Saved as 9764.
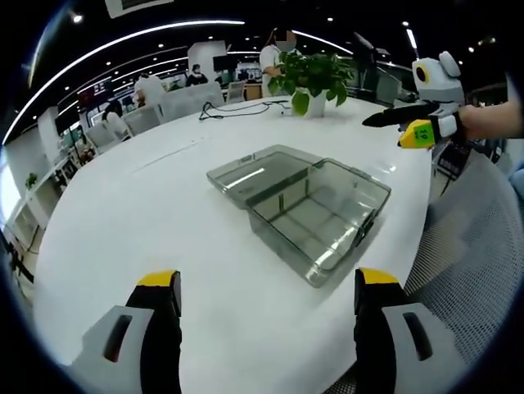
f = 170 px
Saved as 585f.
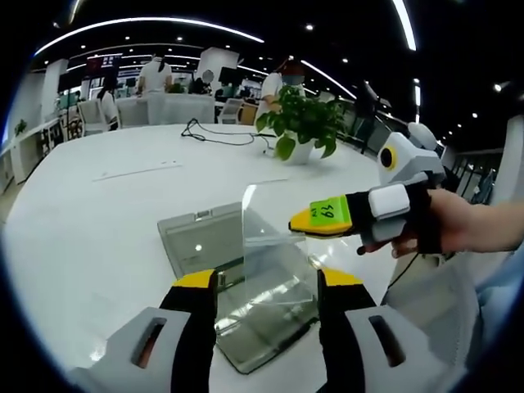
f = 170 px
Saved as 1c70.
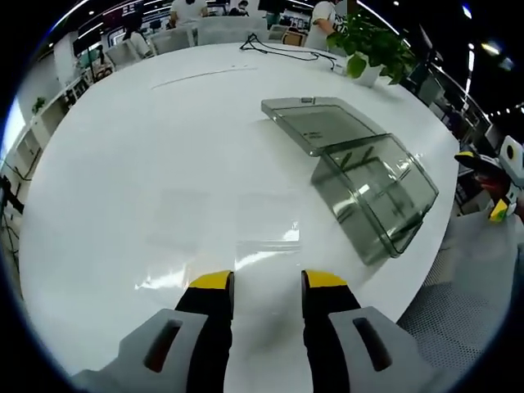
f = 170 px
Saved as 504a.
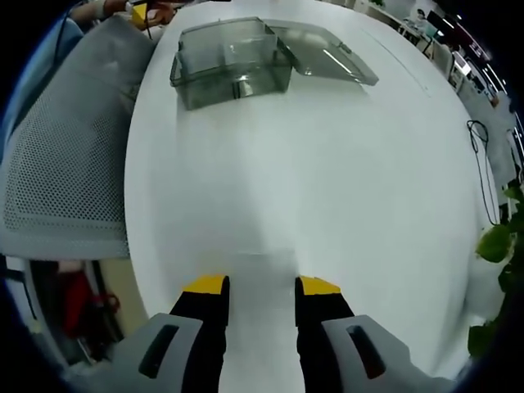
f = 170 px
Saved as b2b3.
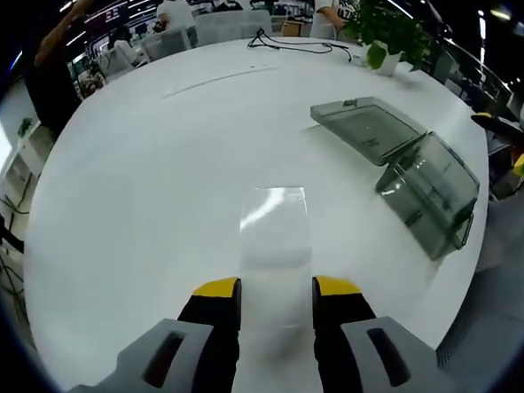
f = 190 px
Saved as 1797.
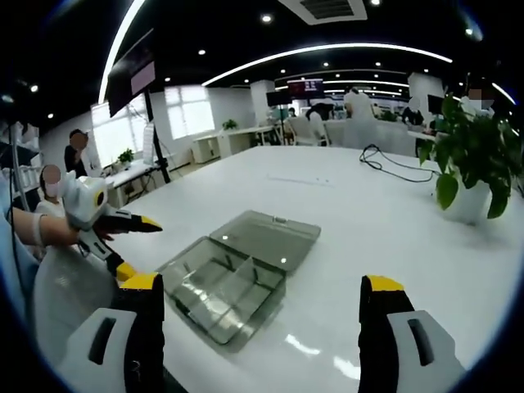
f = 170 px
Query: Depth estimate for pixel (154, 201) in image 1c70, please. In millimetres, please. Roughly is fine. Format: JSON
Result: {"estimate_mm": 145}
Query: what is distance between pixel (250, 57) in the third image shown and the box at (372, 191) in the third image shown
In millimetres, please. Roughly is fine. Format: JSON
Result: {"estimate_mm": 579}
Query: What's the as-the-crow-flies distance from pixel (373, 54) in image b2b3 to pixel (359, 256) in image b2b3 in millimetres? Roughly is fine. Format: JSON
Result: {"estimate_mm": 630}
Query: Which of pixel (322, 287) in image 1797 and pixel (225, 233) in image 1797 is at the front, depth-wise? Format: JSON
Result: {"estimate": "pixel (322, 287) in image 1797"}
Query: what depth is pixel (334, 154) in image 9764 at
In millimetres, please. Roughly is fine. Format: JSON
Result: {"estimate_mm": 371}
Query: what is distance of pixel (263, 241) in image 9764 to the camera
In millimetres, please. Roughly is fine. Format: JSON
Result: {"estimate_mm": 199}
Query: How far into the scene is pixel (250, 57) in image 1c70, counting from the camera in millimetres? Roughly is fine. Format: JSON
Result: {"estimate_mm": 459}
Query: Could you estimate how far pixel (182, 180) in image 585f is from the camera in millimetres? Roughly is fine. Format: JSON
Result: {"estimate_mm": 393}
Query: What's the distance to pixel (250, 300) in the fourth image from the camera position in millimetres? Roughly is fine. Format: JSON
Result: {"estimate_mm": 117}
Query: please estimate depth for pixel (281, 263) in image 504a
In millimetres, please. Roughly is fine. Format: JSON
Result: {"estimate_mm": 125}
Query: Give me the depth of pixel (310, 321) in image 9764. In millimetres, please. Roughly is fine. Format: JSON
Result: {"estimate_mm": 123}
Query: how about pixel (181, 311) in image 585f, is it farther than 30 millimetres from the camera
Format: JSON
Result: {"estimate": true}
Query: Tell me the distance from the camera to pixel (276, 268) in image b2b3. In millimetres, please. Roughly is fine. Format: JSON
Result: {"estimate_mm": 127}
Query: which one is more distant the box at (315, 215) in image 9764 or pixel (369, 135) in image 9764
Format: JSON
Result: {"estimate": "pixel (369, 135) in image 9764"}
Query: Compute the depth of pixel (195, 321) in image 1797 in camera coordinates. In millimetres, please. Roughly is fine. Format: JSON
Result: {"estimate_mm": 139}
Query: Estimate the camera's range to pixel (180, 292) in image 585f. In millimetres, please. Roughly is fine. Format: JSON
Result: {"estimate_mm": 76}
